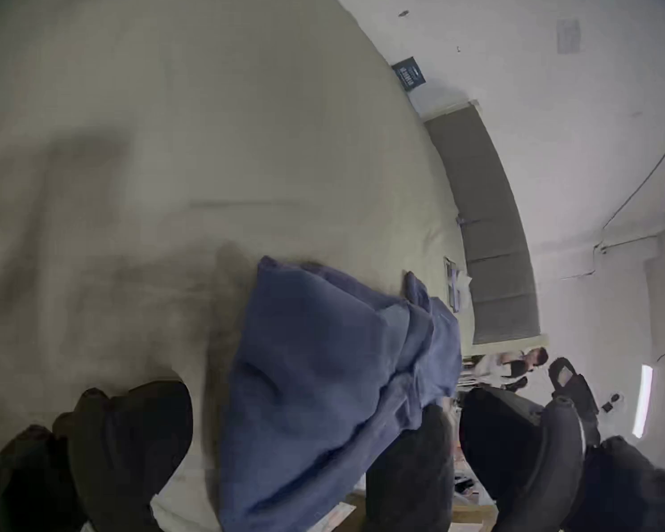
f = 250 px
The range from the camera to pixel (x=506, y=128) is 118.3cm.
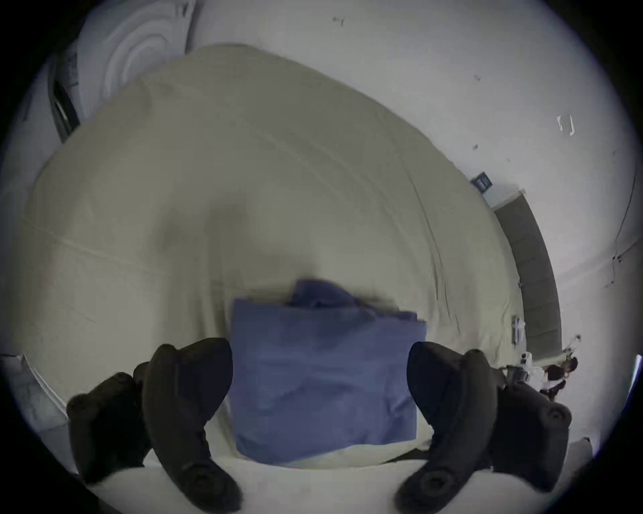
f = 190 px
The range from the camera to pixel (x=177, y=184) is 17.8cm.
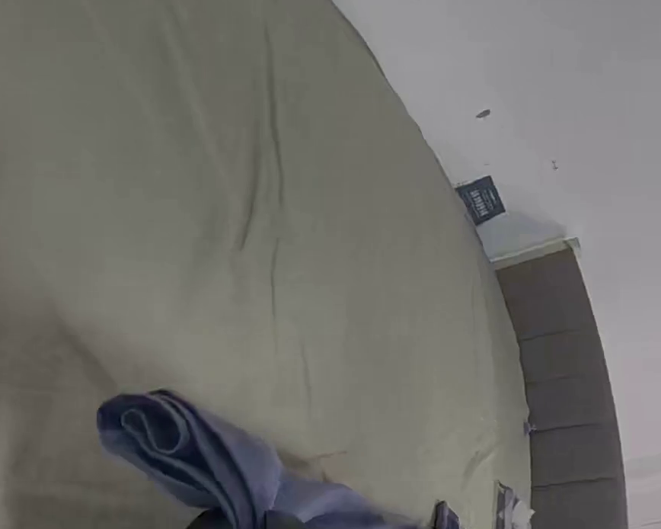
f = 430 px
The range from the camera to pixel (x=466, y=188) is 136.4cm.
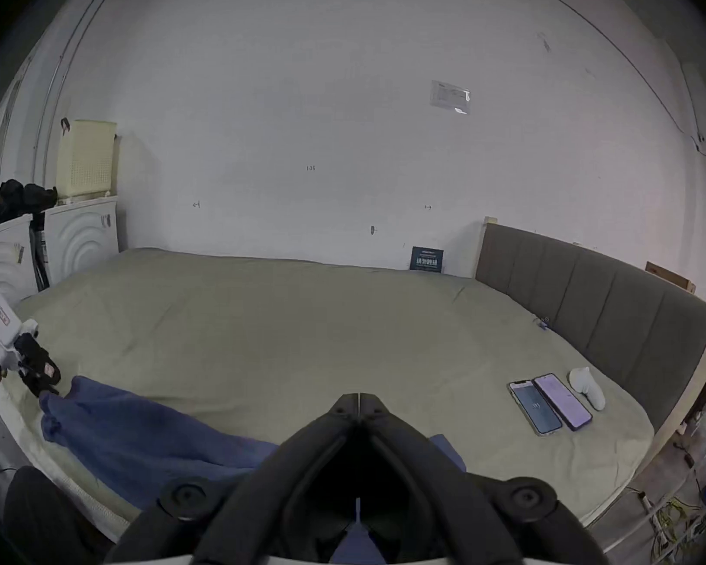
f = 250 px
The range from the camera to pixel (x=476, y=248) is 122.5cm.
